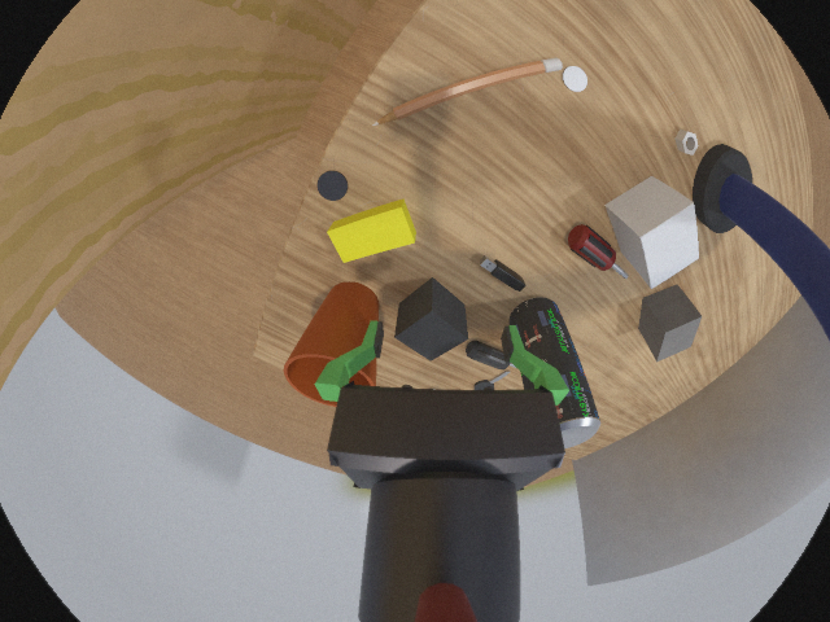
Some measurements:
**Give me the depth of the block at (431, 320). Answer in a sentence.**
Along the camera's viewing axis, the block at (431, 320) is 22.3 cm out.

**Straight-line distance, gripper fingertips to the can at (559, 353)? Answer in a sentence.**
The can at (559, 353) is located 10.5 cm from the end effector's fingertips.

**How much more must the gripper move forward for its fingers to be level with the cup at (333, 338)? Answer in a sentence.**
Counting only the direction the gripper points, the cup at (333, 338) is ahead of the jaw tips by 1.2 cm.

